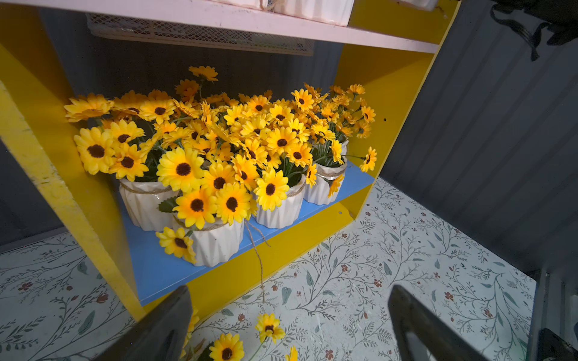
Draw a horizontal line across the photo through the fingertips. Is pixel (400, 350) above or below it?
below
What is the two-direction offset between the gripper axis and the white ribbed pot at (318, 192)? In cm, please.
5.4 right, 9.9 down
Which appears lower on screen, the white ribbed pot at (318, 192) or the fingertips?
the fingertips
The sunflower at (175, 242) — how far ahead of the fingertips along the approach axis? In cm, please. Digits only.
6.2
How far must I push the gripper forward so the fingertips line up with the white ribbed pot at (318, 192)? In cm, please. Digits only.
26.2
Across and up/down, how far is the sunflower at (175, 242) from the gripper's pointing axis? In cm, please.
9.1 left, 2.7 down
